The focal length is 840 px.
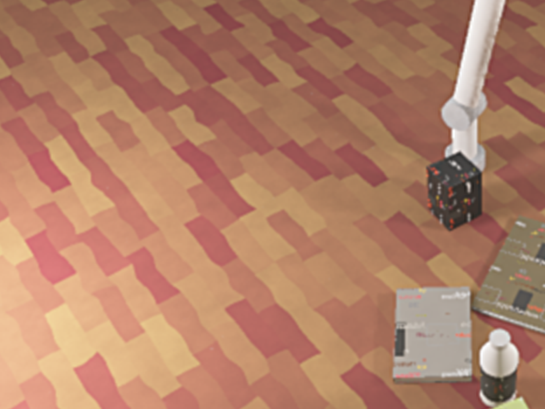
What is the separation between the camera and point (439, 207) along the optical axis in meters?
1.560

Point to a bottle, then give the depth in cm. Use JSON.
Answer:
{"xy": [498, 369], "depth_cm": 120.5}

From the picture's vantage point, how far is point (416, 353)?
4.467 feet

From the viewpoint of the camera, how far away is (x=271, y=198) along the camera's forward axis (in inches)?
67.54

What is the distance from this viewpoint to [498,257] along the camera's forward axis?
148.3 centimetres

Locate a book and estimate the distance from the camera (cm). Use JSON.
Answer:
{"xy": [537, 277], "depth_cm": 143.5}

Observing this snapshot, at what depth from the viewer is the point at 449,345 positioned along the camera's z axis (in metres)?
1.360

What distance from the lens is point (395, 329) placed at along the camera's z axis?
4.615ft

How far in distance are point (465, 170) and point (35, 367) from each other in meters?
0.816

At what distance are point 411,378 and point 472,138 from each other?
525 millimetres

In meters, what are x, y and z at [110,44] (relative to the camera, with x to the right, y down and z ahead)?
(-0.374, -0.382, 2.197)

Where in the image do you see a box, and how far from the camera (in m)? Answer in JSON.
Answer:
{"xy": [455, 191], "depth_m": 1.500}

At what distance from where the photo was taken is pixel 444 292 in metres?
1.441

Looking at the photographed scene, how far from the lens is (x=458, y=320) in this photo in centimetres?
139.2

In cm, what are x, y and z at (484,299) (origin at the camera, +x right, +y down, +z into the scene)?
(36.8, 16.6, 142.2)
